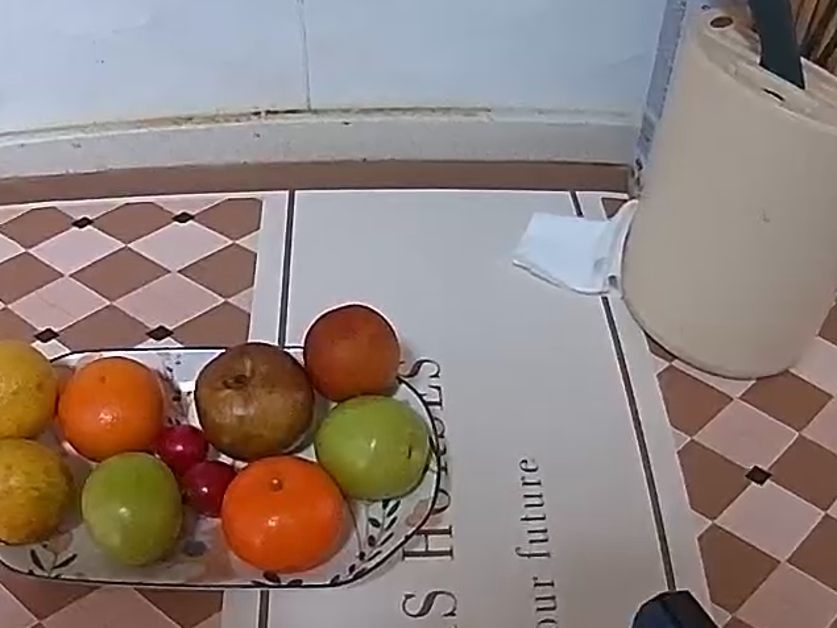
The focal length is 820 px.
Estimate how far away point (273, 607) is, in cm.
41.7
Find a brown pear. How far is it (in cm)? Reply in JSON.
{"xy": [256, 400], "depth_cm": 42.7}
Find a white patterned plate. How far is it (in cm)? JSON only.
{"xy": [36, 558], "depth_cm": 42.2}
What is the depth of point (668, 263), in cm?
47.2
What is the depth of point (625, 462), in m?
0.459
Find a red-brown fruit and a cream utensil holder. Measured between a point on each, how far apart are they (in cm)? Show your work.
Red-brown fruit: at (352, 351), depth ≈ 43.2 cm
Cream utensil holder: at (761, 226), depth ≈ 40.6 cm
Difference in the image plane ≈ 24.4 cm
Depth difference = 43.2 − 40.6 = 2.6 cm
Straight-line distance = √(difference in the image plane² + depth difference²) = √(24.4² + 2.6²) = 24.5 cm
